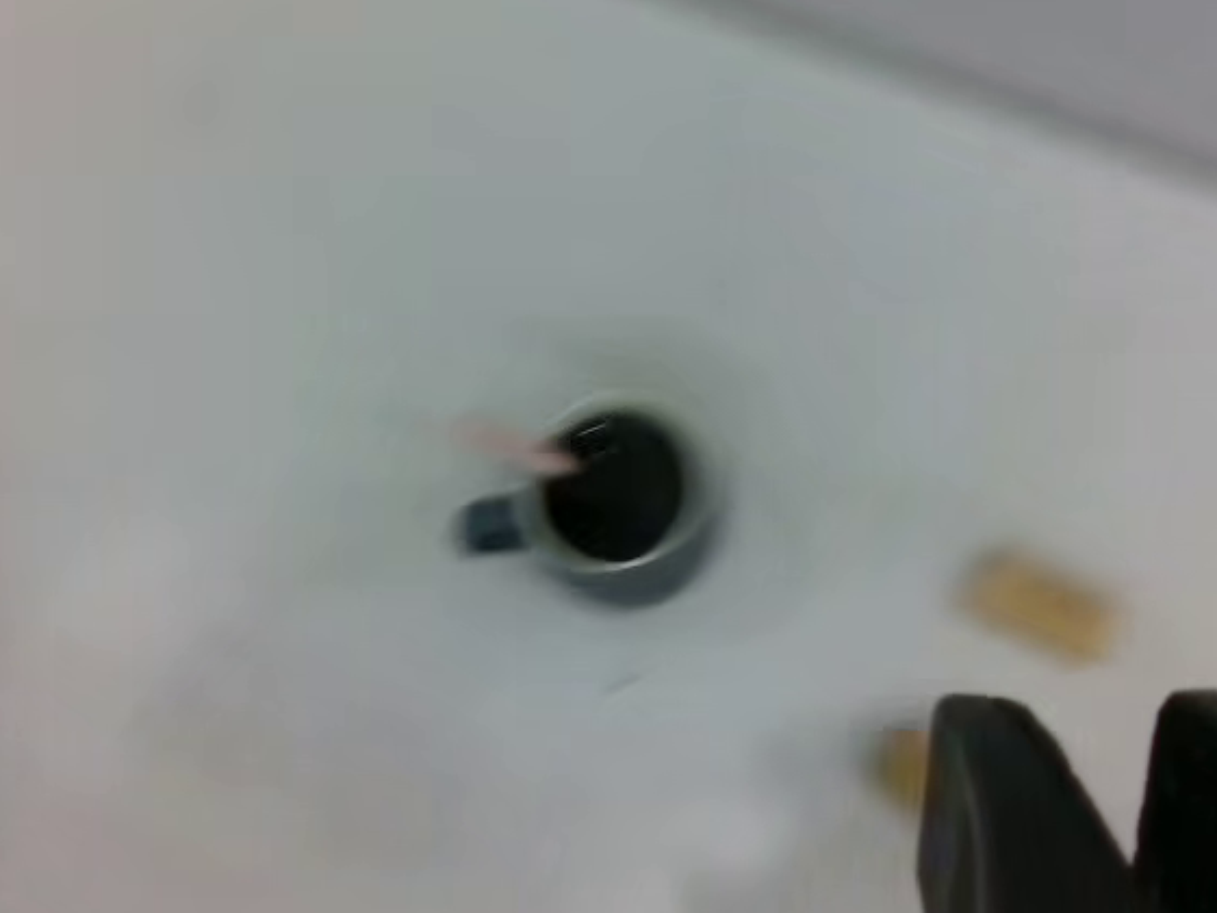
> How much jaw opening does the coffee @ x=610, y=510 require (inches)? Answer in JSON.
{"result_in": 2.0}
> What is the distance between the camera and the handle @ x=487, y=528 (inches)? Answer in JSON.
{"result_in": 25.7}
